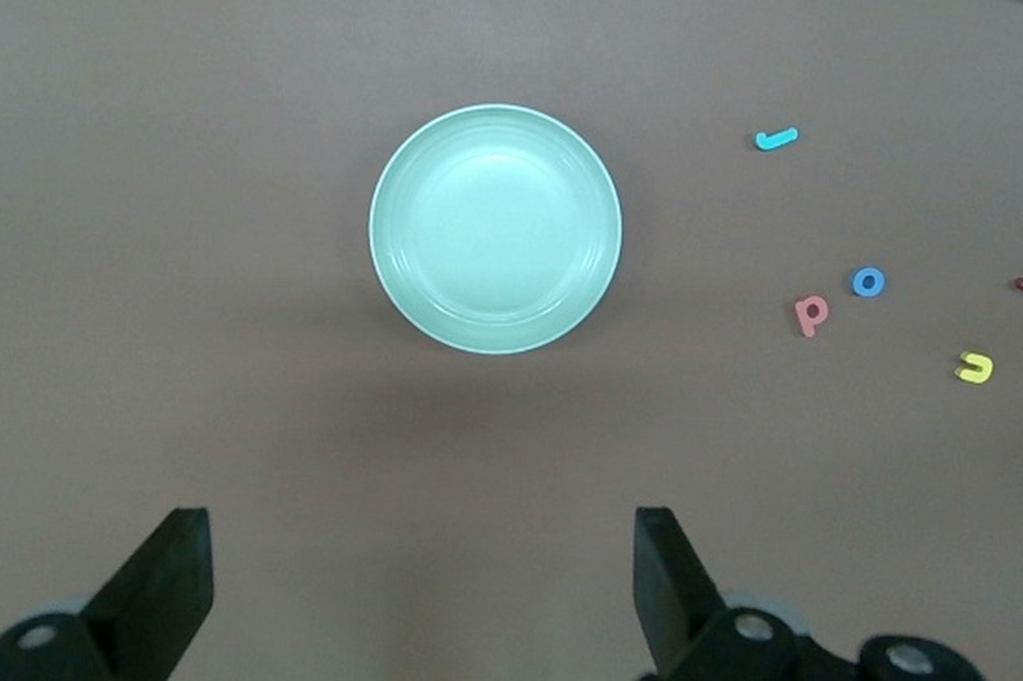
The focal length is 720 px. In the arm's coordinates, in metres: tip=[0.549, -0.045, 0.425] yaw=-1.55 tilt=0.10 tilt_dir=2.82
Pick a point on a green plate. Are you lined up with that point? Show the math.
Green plate: at (494, 211)
Spot straight below the gripper: (475, 234)
Gap right in the picture: about 0.016 m
Gap up in the picture: about 0.018 m
Picture right, in the arm's axes = (cos(yaw), sin(yaw)) = (cos(-1.55), sin(-1.55)) = (0.021, -1.000)
Picture up, in the arm's axes = (-sin(yaw), cos(yaw)) = (1.000, 0.021)
Move = gap right * picture right + gap up * picture up = 0.016 * (0.021, -1.000) + 0.018 * (1.000, 0.021) = (0.018, -0.016) m
New position = tip + move = (0.549, -0.045) + (0.018, -0.016) = (0.567, -0.061) m
Length of the move = sqrt(0.018^2 + (-0.016)^2) = 0.024 m
Lined up (within 0.02 m)? 0.024 >= 0.02, so no
